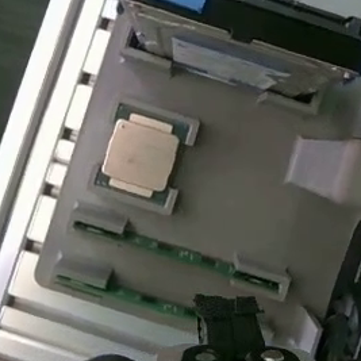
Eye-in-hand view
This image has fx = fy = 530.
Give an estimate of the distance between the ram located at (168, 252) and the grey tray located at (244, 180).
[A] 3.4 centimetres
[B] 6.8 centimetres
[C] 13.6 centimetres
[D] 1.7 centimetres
[B] 6.8 centimetres
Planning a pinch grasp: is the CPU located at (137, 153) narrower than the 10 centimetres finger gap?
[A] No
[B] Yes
[B] Yes
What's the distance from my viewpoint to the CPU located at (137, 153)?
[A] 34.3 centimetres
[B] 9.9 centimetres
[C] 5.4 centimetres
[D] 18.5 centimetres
[A] 34.3 centimetres
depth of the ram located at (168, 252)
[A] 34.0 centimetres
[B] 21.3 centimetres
[A] 34.0 centimetres
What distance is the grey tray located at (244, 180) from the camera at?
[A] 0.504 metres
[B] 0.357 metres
[B] 0.357 metres
